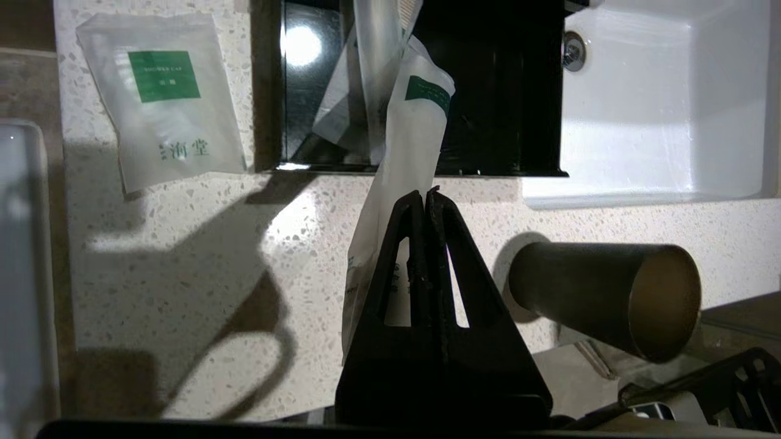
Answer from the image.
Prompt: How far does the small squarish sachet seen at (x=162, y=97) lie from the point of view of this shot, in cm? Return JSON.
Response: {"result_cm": 21.3}

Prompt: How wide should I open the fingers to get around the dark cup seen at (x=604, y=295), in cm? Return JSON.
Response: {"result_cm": 7.0}

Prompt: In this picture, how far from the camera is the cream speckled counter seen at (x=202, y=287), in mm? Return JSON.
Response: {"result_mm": 241}

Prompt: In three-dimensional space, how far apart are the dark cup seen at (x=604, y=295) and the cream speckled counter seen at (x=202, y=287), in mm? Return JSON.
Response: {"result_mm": 254}

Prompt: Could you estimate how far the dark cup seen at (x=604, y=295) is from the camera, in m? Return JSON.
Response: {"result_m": 0.257}

